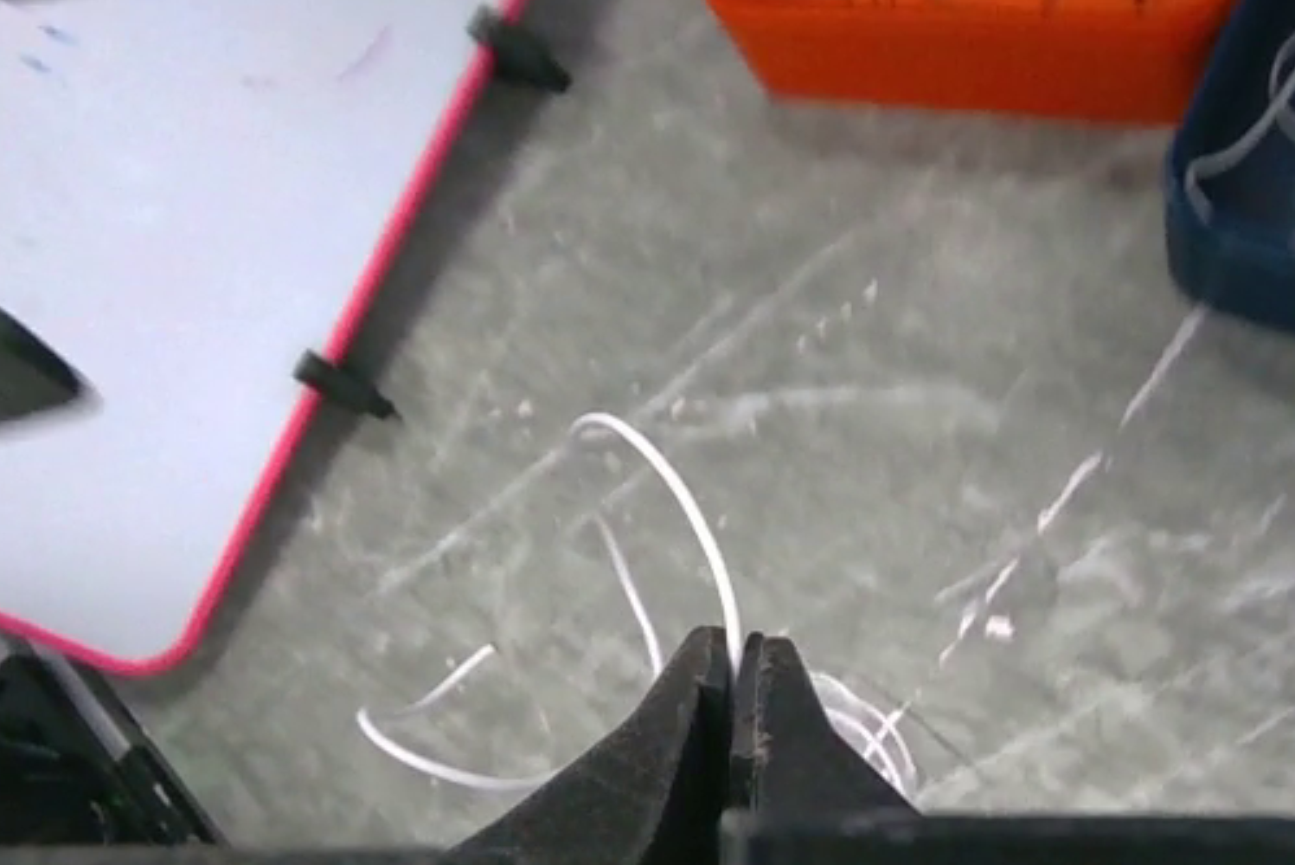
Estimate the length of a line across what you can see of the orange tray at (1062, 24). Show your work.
True size ~ 16.7 cm
Opposite edges: (714, 12), (1226, 12)
Apparent size = 1226 - 714 = 512 px
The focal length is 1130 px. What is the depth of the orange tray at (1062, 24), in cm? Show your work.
Depth = focal length * true size / apparent size = 1130 * 16.7 / 512 = 36.9 cm
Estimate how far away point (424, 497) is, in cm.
45.1
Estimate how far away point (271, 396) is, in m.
0.447
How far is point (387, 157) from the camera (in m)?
0.442
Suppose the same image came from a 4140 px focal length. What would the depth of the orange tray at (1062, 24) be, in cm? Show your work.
Depth = focal length * true size / apparent size = 4140 * 16.7 / 512 = 135.0 cm
